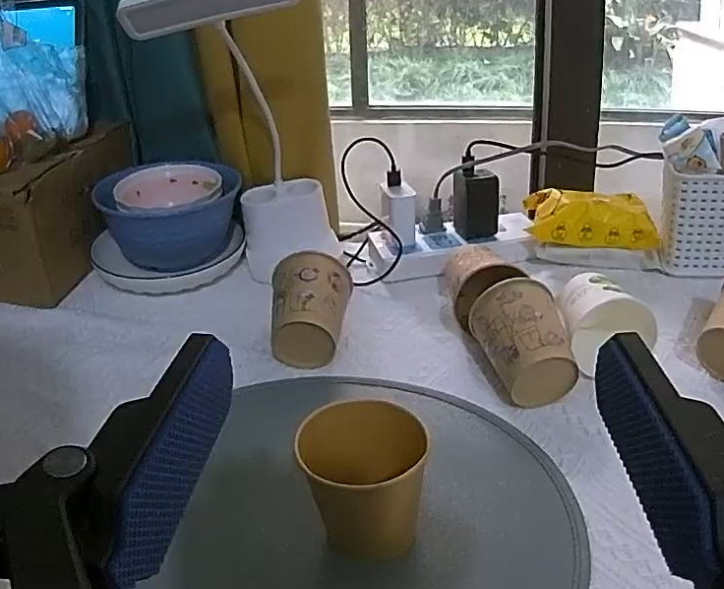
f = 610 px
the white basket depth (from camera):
53.1 centimetres.
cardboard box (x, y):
(0, 224)
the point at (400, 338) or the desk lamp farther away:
The desk lamp.
